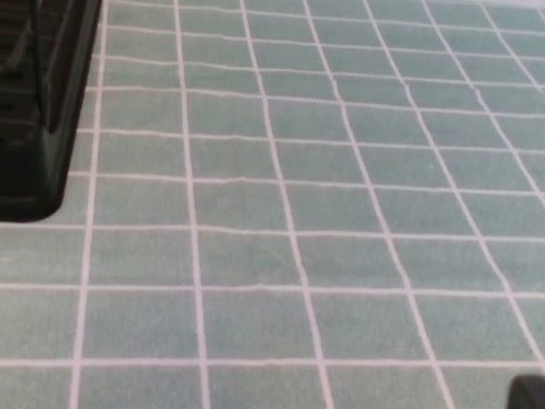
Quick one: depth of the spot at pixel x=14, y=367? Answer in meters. About 0.271 m from the camera.
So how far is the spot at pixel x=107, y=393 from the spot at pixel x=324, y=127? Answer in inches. Around 8.1 in.
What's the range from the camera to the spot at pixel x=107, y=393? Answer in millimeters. The depth is 270 mm.
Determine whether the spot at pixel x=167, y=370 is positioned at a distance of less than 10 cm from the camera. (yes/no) no
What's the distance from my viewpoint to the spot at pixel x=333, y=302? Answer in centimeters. Its depth is about 32.4 cm.
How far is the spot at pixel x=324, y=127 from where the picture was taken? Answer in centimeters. Looks like 42.2 cm.
